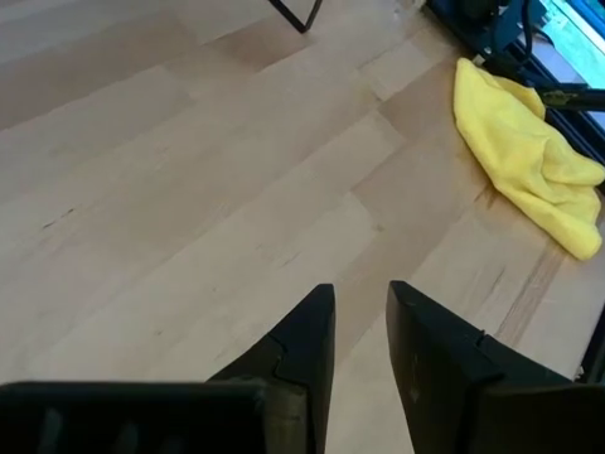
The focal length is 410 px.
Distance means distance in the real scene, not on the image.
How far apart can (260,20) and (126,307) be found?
31.6 centimetres

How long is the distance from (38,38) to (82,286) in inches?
8.14

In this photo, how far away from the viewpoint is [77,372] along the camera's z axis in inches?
9.84

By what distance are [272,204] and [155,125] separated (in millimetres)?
114

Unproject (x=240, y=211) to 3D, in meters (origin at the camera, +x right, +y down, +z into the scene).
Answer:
(-0.050, -0.013, 0.332)

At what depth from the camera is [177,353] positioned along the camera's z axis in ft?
0.899

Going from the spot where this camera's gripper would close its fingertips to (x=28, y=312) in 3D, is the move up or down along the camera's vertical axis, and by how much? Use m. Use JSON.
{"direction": "down", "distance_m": 0.032}

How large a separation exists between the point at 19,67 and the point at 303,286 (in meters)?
0.272

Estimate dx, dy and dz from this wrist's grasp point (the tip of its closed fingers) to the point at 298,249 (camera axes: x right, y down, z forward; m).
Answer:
(-0.017, -0.002, 0.228)

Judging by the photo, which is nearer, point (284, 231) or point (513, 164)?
point (284, 231)

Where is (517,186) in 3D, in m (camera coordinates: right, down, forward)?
(0.239, -0.046, 0.446)

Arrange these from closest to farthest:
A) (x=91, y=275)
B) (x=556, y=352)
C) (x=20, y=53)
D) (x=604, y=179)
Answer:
1. (x=91, y=275)
2. (x=20, y=53)
3. (x=556, y=352)
4. (x=604, y=179)

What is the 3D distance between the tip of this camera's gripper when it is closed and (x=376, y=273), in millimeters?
253

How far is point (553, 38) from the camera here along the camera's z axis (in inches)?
24.86

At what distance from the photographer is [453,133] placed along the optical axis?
18.43 inches

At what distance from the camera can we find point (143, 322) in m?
0.274

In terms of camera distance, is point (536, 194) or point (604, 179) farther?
point (604, 179)

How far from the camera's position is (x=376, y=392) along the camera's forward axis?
1.025 ft

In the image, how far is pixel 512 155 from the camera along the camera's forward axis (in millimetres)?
439

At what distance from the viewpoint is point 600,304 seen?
44.9 cm

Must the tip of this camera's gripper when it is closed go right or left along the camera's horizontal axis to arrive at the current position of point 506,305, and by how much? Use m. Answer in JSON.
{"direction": "right", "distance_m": 0.188}

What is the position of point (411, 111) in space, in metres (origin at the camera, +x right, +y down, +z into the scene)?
(0.123, -0.130, 0.456)

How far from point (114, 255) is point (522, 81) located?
0.525 meters

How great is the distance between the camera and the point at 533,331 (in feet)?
1.299

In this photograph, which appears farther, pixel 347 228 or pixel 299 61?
pixel 299 61

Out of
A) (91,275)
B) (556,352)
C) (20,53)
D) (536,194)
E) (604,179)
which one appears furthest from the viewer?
(604,179)

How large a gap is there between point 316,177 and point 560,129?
1.219 feet
